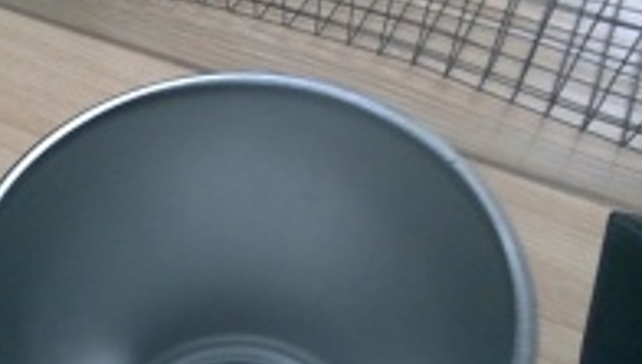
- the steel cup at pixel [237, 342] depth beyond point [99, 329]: 2.2 cm.
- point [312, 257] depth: 15.2 cm.
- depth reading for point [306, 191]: 14.3 cm.
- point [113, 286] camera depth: 14.4 cm.
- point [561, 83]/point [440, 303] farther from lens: Point [561, 83].
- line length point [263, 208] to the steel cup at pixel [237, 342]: 3.9 cm.
